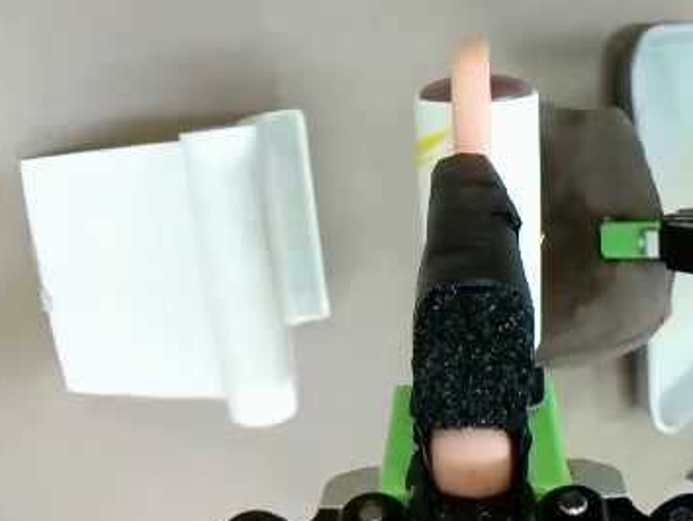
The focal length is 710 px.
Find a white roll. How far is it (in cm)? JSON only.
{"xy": [220, 157], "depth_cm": 23.0}
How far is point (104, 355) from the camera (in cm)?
27.3
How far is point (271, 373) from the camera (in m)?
0.246
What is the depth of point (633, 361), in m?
0.592
